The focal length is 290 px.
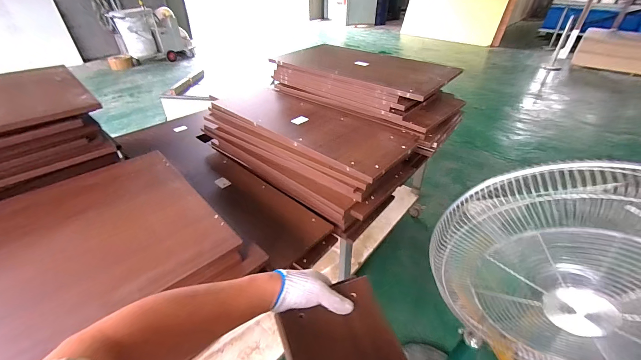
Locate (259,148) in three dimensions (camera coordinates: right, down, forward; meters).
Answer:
(-0.231, -0.121, 1.094)

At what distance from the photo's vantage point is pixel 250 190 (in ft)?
3.56

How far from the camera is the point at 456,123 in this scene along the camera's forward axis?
1209mm

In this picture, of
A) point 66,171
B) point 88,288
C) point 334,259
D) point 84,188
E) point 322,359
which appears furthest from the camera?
point 334,259

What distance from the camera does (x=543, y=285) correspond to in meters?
0.54

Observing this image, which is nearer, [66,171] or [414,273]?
[66,171]

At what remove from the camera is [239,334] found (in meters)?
1.30

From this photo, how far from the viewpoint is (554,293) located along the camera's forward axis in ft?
1.63

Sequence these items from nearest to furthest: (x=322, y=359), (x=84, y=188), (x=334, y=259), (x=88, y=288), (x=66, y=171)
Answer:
1. (x=322, y=359)
2. (x=88, y=288)
3. (x=84, y=188)
4. (x=66, y=171)
5. (x=334, y=259)

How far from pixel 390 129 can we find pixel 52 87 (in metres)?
1.20

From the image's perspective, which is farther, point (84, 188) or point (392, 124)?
point (392, 124)

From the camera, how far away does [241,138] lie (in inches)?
44.89

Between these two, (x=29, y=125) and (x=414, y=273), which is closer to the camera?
(x=29, y=125)

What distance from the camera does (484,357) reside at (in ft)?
4.21

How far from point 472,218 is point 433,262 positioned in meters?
0.15

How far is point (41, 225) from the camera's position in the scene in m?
0.71

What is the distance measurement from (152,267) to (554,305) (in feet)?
2.44

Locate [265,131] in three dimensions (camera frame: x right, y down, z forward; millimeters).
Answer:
(-202, -176, 1041)

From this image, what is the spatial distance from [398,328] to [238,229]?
97.2 cm

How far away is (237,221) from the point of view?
41.82 inches

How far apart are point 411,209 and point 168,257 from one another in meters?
1.80

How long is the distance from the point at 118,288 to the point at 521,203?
2.406ft

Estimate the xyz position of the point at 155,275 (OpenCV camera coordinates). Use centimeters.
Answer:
(-32.1, 18.7, 55.8)
